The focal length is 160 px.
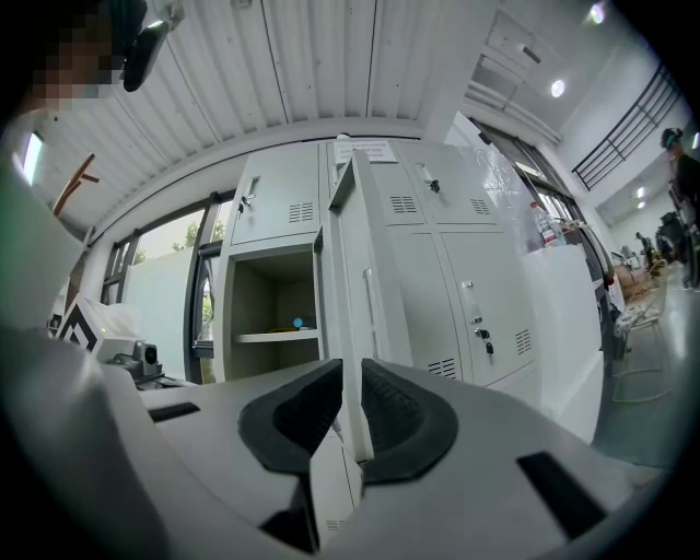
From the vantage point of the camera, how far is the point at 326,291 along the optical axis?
0.351 meters

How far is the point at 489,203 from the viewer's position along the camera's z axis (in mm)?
470

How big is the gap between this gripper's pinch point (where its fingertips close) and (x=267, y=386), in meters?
0.056

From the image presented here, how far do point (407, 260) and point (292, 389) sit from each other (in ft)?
1.216

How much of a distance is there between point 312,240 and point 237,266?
0.792 feet

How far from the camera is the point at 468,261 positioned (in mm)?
391

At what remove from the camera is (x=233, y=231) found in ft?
1.337

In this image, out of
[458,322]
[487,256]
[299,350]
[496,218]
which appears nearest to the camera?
[458,322]

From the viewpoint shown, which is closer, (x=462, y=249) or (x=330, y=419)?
(x=330, y=419)

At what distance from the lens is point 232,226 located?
412 mm

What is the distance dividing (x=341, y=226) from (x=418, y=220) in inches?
10.42

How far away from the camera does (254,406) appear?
0.148 feet

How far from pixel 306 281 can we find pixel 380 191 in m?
0.517

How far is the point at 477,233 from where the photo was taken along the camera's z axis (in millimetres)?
422

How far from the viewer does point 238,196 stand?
44.7cm

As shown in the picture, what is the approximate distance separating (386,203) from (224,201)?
181.3cm

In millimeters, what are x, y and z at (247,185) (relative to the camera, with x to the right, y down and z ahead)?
(-356, -314, 461)

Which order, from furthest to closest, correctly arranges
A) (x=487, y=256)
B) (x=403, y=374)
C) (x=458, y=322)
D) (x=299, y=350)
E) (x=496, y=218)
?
(x=299, y=350) > (x=496, y=218) > (x=487, y=256) > (x=458, y=322) > (x=403, y=374)

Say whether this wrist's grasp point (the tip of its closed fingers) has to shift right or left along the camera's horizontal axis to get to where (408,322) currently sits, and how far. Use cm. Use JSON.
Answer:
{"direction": "right", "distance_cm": 12.7}

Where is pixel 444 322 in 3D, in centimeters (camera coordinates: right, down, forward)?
(20.9, 10.0, 34.3)

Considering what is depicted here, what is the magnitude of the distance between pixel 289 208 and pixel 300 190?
0.233 ft

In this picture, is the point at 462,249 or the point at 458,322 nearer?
the point at 458,322

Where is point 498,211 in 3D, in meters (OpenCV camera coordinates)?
(0.529, -0.243, 0.463)

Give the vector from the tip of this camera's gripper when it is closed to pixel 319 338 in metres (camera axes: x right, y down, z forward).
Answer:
(-0.062, 0.072, 0.222)

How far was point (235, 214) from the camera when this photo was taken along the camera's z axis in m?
0.425

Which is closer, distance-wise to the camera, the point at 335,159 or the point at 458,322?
the point at 458,322

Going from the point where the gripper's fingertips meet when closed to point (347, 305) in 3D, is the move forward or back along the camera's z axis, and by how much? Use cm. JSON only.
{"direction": "forward", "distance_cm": 11.8}
